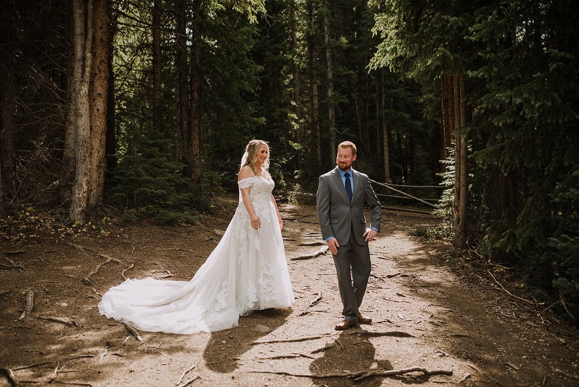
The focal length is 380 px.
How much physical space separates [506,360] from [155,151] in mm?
9432

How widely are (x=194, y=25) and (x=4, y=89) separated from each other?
609 cm

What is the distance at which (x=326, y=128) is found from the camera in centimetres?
2227

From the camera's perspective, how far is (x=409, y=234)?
12.1 m

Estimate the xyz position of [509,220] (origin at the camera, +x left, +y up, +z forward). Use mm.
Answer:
(-4161, -514, 7156)

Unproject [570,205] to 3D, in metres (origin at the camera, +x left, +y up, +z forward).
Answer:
(-3.79, -0.16, 5.11)

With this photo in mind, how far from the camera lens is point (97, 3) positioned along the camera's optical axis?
9008 mm

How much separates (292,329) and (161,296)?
6.90 feet

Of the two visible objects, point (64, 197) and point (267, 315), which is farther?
point (64, 197)

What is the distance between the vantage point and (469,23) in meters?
7.12

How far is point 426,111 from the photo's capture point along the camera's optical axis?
12117mm

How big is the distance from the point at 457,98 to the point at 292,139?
50.1 feet

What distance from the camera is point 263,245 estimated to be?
5.72 m

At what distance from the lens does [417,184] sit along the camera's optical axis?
23328mm

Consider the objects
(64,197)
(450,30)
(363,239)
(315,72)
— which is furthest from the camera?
(315,72)

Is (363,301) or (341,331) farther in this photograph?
(363,301)

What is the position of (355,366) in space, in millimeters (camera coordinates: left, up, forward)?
(-697, -1820, 3984)

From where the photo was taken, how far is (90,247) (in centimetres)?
787

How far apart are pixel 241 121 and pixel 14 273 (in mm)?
10398

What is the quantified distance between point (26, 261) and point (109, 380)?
4.31 meters

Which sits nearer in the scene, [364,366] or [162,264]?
[364,366]

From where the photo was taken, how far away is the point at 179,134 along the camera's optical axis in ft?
47.0

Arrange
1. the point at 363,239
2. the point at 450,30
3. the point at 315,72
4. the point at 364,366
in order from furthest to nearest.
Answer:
the point at 315,72 → the point at 450,30 → the point at 363,239 → the point at 364,366
